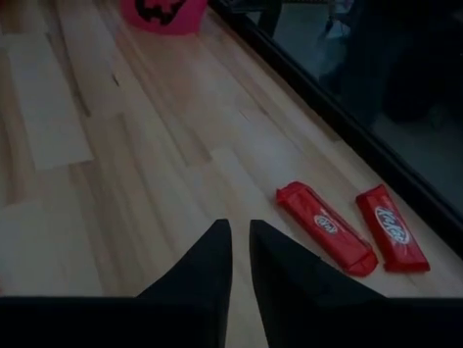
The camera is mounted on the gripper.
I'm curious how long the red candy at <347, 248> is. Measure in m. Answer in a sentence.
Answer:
The maximum extent of the red candy at <347, 248> is roughly 0.091 m.
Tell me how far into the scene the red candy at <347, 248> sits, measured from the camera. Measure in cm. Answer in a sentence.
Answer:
Looking through the camera, the red candy at <347, 248> is about 23.8 cm away.
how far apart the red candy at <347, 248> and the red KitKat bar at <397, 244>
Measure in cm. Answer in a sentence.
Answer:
The distance of the red candy at <347, 248> from the red KitKat bar at <397, 244> is about 4.6 cm.
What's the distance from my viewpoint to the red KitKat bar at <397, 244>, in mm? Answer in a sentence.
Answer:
The red KitKat bar at <397, 244> appears at a camera distance of 249 mm.
